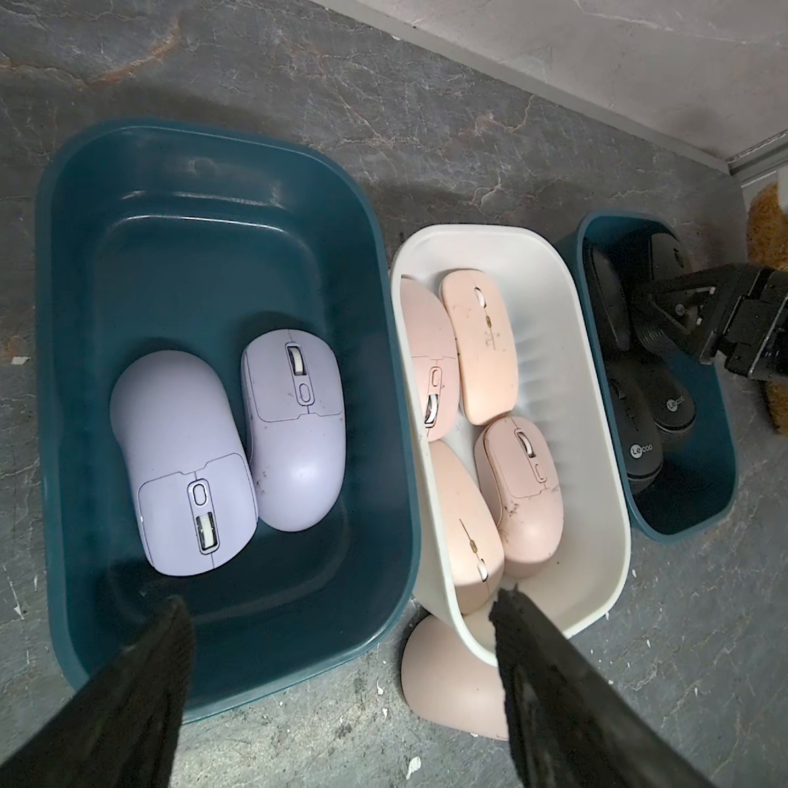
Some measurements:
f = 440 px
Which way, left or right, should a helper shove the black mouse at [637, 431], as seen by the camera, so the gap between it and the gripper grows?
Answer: Right.
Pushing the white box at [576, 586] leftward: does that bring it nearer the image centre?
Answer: Yes.
